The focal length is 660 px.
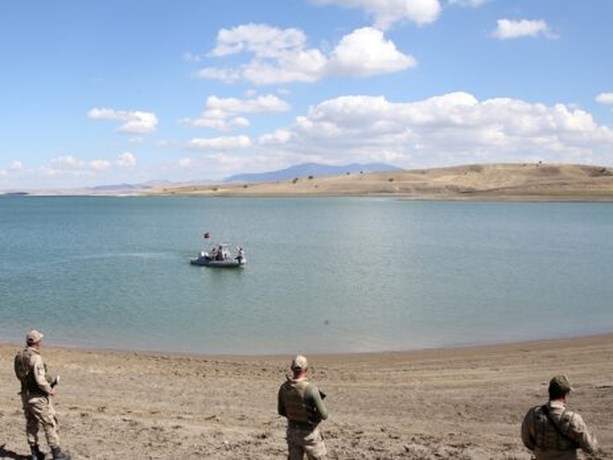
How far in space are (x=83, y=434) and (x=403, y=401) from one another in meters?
7.44

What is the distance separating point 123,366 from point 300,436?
12666 millimetres

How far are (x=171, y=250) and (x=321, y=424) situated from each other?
52379 mm

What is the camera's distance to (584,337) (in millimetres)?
26628

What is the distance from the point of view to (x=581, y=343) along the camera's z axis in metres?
25.1

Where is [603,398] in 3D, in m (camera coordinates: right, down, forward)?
(6.64, 3.80, 15.55)

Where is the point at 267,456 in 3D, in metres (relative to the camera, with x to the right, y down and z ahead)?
(-0.65, 3.74, 10.79)

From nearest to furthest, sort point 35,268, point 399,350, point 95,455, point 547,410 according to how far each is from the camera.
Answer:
point 547,410
point 95,455
point 399,350
point 35,268

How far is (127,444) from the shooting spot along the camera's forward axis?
11.1 metres

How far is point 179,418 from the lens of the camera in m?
13.1

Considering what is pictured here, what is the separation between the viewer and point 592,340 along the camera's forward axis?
25.7 meters

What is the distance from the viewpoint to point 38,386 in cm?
949

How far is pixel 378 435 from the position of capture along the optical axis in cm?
1229

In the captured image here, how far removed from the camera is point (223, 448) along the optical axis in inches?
437

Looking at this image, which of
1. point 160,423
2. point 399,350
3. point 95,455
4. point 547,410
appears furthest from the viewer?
point 399,350

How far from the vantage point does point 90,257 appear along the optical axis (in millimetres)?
56385

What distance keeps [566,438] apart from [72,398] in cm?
1105

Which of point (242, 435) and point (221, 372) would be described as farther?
point (221, 372)

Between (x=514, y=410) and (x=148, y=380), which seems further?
(x=148, y=380)

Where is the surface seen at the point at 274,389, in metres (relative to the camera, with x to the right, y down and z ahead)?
(-0.84, 4.04, 16.64)

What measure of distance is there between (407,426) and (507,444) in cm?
203

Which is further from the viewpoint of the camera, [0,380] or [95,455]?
[0,380]

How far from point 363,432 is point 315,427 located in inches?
175
